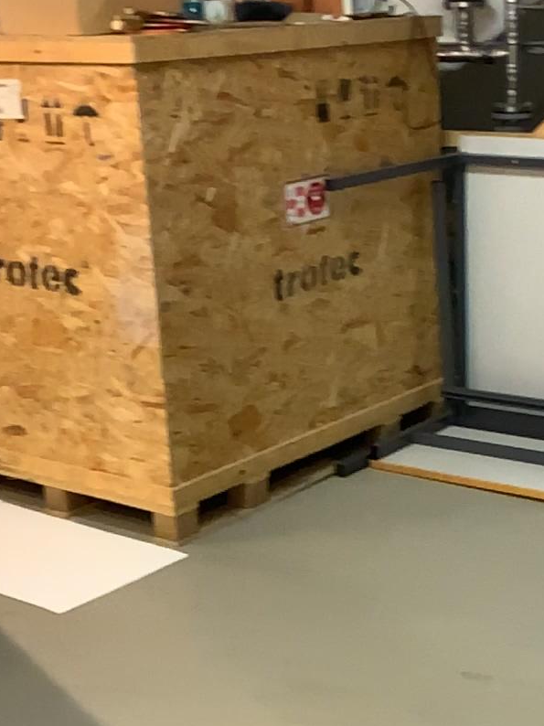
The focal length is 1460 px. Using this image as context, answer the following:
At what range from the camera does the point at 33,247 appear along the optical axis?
425cm

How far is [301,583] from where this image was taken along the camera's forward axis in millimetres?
3799

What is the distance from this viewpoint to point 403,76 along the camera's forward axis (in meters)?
4.77

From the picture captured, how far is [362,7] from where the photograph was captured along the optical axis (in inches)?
192

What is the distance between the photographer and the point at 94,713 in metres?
3.17

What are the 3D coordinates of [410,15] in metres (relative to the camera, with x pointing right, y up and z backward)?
(0.46, 1.15, -4.88)

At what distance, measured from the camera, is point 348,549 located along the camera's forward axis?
400cm

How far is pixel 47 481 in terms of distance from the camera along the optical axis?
14.5 feet

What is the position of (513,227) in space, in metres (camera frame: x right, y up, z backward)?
(0.81, 0.46, -4.88)

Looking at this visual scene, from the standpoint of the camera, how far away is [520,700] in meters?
3.12

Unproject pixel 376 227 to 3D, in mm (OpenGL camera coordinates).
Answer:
(339, 440, -4753)

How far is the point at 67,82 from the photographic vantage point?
13.1 ft
